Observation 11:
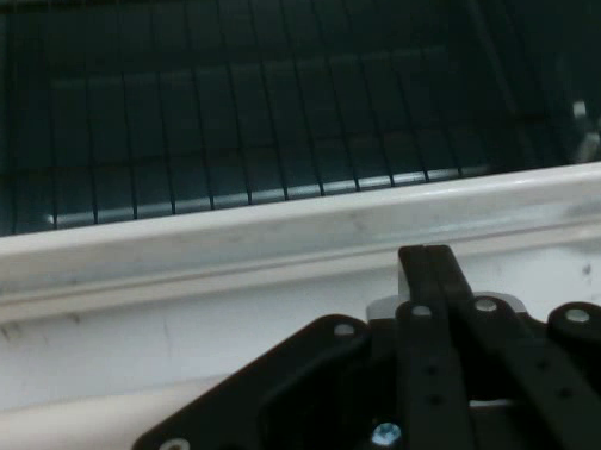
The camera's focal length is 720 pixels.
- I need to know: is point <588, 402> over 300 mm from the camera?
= no
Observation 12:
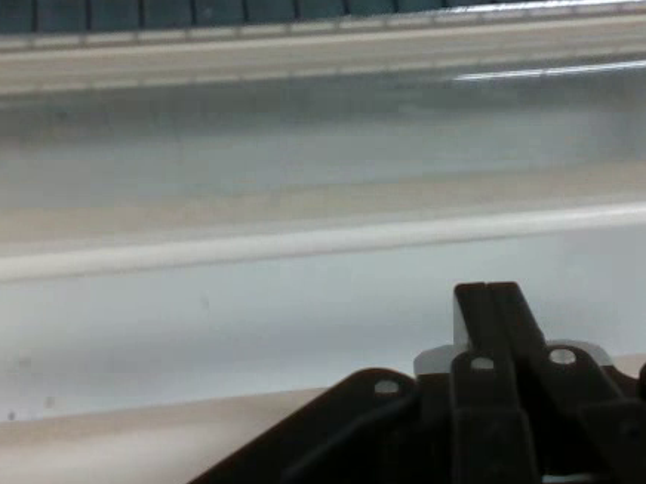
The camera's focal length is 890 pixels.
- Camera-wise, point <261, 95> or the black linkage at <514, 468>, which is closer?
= black linkage at <514, 468>
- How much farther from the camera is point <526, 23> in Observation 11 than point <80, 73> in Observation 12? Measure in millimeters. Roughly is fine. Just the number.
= 105
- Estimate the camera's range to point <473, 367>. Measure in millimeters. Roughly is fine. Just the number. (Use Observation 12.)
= 146
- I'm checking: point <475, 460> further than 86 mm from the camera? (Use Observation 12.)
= yes
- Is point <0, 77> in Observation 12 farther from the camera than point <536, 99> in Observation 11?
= no
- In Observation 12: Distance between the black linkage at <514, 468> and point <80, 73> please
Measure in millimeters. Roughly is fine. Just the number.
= 336
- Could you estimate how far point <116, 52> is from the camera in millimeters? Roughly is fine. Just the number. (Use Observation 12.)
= 410
